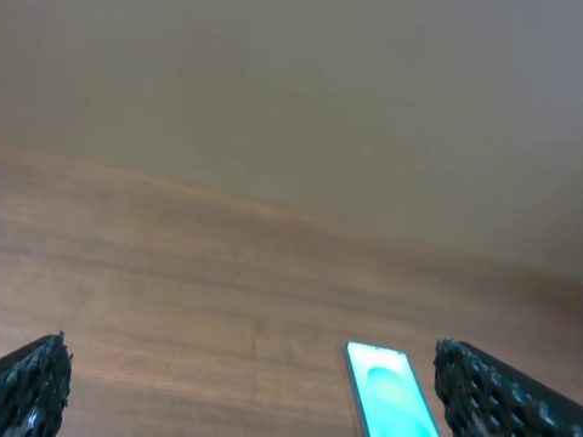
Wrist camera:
Prompt: Q: how far are the fingertips from the phone @ <394, 406>? In mm, please. Roughly is fine.
Response: 316 millimetres

